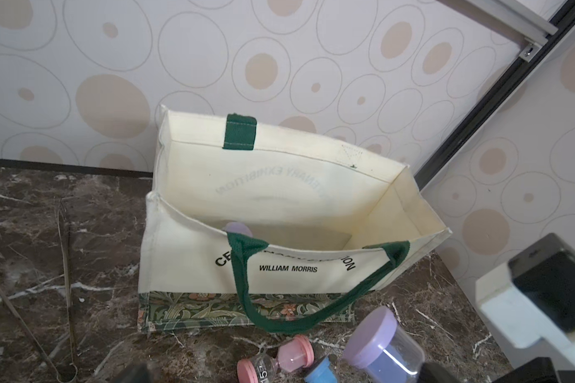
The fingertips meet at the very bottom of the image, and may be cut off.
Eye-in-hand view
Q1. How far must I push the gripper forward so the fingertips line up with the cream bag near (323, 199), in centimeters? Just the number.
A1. 33.7

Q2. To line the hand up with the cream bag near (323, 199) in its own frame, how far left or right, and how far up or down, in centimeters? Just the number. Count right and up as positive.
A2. [6.3, -7.8]

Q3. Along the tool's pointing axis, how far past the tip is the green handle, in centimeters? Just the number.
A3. 13.5

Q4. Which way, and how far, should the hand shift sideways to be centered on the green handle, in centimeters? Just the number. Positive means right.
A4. -3.0

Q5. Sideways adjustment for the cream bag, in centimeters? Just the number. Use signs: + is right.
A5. 6.3

